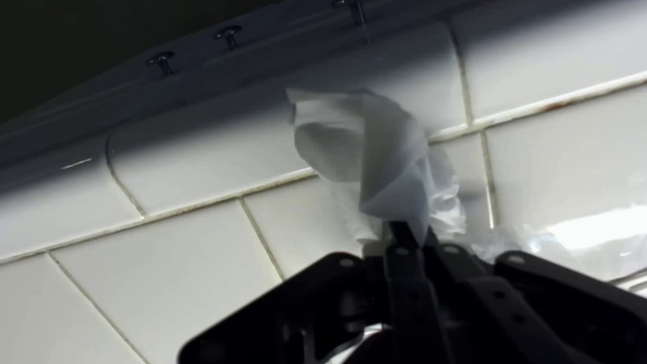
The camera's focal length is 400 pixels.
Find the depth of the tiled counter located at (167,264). It's 211 mm away.
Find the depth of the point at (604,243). It's 188 mm away.
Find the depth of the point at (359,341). It's 122 mm away.
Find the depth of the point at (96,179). It's 185 mm away.
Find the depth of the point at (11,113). It's 1157 mm away.
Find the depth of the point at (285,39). It's 336 mm away.
